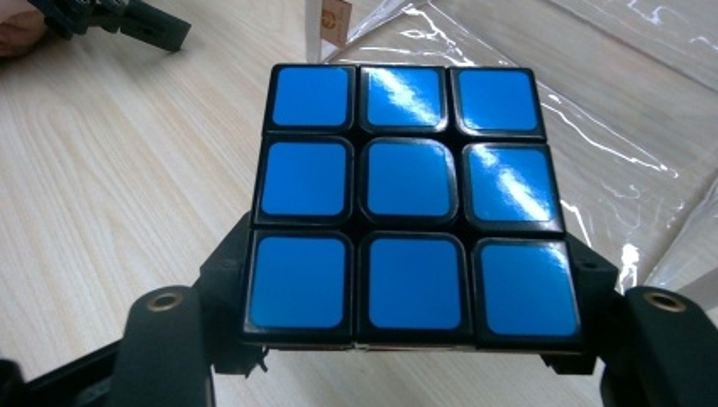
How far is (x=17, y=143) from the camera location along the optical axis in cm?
23.1

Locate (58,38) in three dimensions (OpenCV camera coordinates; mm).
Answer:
(-229, -126, 280)

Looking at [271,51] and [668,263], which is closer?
[668,263]

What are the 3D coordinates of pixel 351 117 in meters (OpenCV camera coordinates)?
(-0.001, -0.017, 0.073)

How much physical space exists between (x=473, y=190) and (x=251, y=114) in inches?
8.08

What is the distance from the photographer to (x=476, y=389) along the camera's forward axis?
0.16 meters

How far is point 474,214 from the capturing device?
0.216 feet

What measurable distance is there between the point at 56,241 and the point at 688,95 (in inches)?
15.94

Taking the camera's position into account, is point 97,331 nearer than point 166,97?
Yes

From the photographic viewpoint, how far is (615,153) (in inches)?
8.94

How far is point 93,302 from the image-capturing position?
0.601 feet

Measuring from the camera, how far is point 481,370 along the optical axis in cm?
16.8

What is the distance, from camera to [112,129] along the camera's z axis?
9.31 inches

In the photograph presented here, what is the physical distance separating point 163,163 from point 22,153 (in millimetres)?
90

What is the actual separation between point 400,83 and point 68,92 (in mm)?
278

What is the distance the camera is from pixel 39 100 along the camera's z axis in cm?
24.8

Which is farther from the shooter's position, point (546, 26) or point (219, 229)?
point (546, 26)

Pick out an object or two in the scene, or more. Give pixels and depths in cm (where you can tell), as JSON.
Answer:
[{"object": "small brown tag", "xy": [336, 21], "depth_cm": 22.4}, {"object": "puzzle cube", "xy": [407, 204]}]
